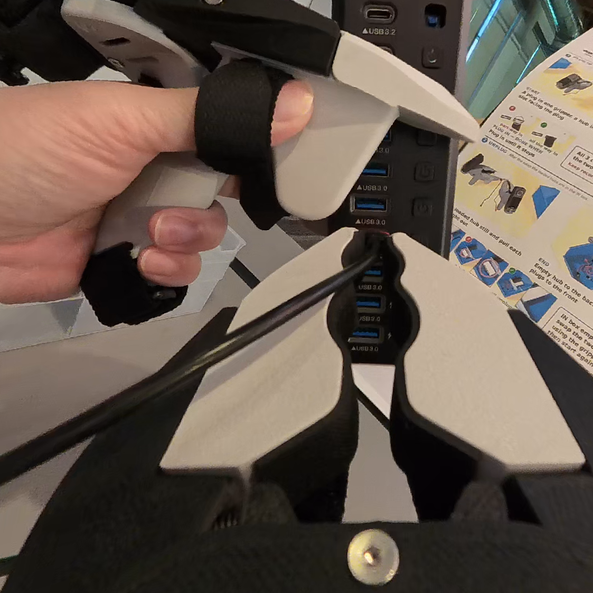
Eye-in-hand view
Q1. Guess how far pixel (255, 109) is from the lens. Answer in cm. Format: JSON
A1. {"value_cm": 12.7}

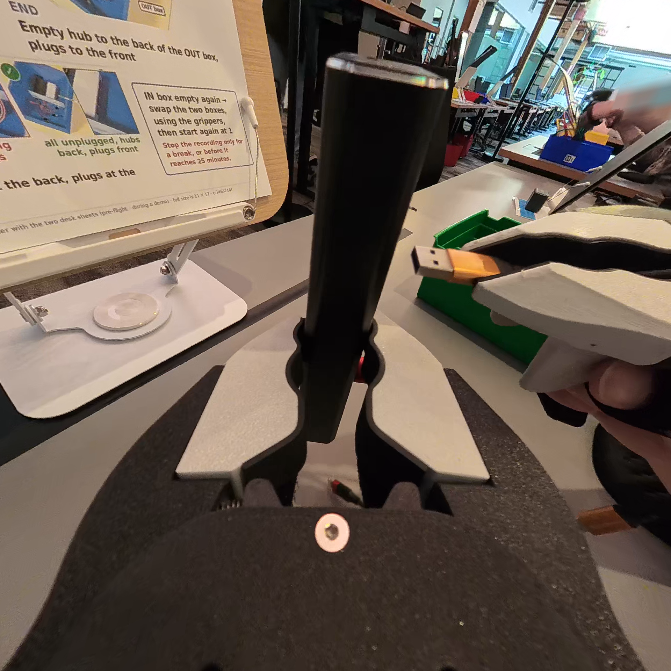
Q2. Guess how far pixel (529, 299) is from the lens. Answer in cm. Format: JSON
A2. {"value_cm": 8.9}

